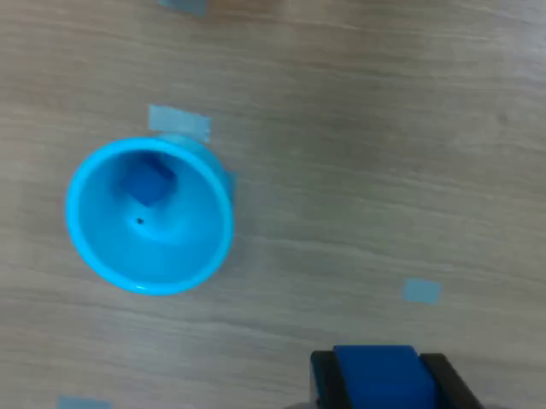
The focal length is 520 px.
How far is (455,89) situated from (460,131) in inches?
1.19

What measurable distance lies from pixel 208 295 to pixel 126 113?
0.497 feet

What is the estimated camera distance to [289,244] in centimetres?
39.8

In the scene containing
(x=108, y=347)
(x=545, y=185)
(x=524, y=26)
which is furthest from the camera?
(x=108, y=347)

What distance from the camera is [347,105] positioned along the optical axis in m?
0.368

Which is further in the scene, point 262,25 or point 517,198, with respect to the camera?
point 517,198

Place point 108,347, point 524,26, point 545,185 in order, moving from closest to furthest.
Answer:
point 524,26
point 545,185
point 108,347

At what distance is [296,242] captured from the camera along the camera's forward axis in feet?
1.305

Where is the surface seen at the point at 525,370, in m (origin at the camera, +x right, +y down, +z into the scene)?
(0.204, 0.134, 0.426)

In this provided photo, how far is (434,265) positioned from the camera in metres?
0.401

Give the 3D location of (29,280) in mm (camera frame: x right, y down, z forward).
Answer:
(-190, 59, 410)

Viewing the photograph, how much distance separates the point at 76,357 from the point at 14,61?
0.234m

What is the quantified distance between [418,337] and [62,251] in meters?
0.286

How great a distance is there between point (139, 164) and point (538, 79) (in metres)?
0.277

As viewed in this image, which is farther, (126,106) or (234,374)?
(234,374)

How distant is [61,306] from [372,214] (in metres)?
0.254

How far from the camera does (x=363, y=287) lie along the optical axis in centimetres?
40.7

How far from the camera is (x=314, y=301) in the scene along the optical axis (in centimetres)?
41.2

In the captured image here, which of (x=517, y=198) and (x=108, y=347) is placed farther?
(x=108, y=347)

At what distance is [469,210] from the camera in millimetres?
388

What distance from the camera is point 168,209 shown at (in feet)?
1.268

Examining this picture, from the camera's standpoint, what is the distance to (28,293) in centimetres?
41.4

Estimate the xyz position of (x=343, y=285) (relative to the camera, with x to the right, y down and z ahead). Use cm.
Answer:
(5.5, 6.3, 40.7)
